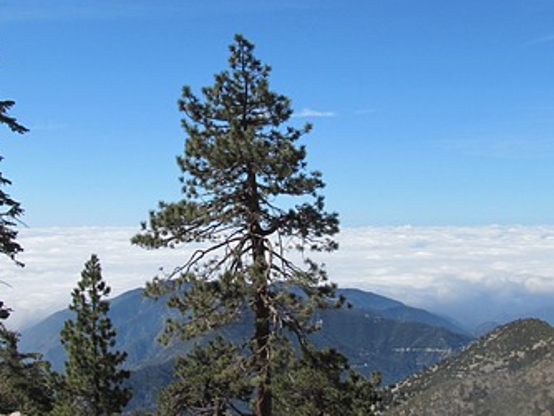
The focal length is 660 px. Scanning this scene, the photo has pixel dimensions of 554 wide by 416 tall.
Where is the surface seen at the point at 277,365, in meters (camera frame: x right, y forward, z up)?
(0.00, 18.37, -4.37)

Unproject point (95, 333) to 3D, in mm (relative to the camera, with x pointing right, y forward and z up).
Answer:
(-8854, 31752, -6134)

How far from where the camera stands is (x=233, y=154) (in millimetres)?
19064

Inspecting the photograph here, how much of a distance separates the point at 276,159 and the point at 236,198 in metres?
1.87

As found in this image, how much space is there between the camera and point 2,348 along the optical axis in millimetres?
29341

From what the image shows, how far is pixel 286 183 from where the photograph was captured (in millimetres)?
19048

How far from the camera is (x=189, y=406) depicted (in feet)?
101

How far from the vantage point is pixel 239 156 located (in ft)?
62.5

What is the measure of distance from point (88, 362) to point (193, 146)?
643 inches

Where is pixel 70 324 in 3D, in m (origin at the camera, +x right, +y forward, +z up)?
(-10.03, 31.60, -5.63)

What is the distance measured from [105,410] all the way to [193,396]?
4.20 meters

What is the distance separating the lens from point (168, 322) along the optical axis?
18.9m

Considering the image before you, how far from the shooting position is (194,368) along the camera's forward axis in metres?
31.6

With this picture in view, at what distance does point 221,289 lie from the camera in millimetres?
19420

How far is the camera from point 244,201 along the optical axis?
19771 millimetres

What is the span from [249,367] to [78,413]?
1347 centimetres
